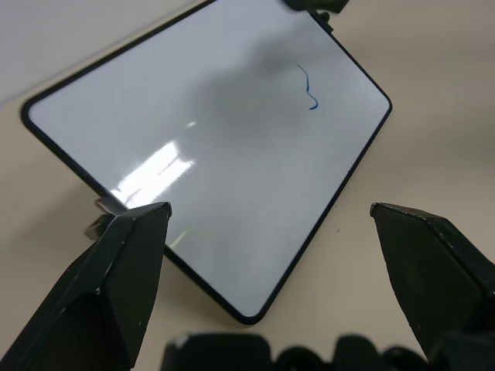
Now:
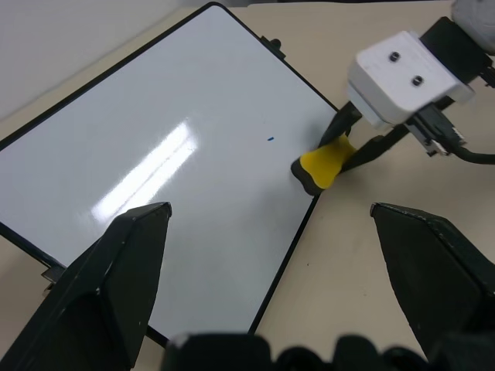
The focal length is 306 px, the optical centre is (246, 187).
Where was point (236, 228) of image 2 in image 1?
[266, 196]
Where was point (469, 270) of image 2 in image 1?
on the gripper
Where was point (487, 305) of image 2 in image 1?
on the gripper
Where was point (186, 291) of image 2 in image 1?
[216, 249]
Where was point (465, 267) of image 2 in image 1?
on the gripper
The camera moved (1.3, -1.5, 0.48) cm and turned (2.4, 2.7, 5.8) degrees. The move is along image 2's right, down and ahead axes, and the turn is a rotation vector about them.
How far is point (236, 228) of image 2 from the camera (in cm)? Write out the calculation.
Same point in image 1: (266, 196)
Lens distortion: small
Without the rotation = (266, 196) rotated by (-2.4, -2.7, -5.8) degrees = (253, 207)
Shift in y = 207 - 228 = -21 px
Pixels from centre = 207 - 187 = 20 px
Depth = (focal length * move down - pixels from centre * move ahead) / shift = (306 * (-1.5) - 20 * 0.48) / (-21) = (-459 - 9.6) / (-21) = -468.6 / (-21) = 22.3 cm
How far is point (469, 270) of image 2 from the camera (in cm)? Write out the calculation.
Same point in image 1: it moves with the camera, so can't triangulate
Estimated depth: about 6.2 cm
